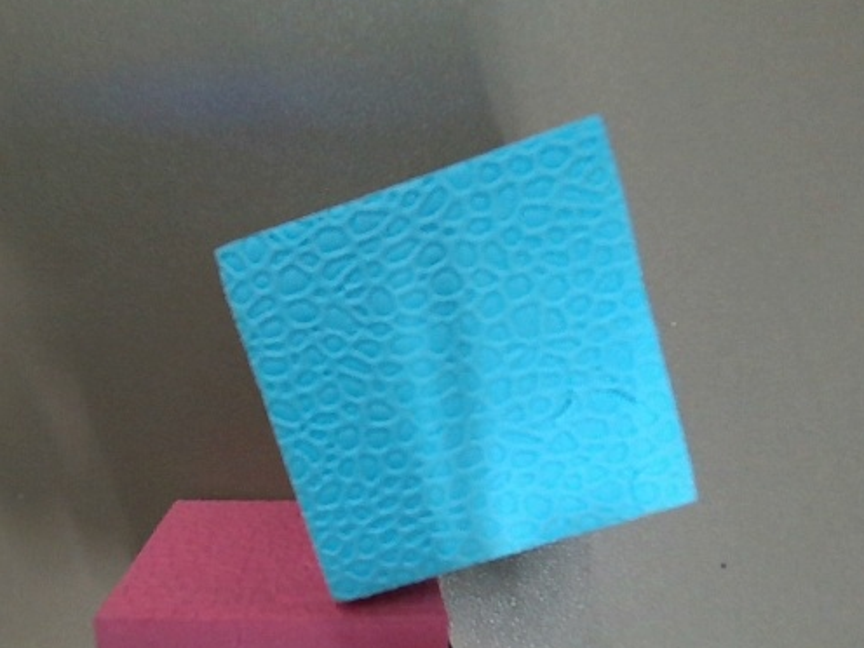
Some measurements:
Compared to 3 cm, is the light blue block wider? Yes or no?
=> yes
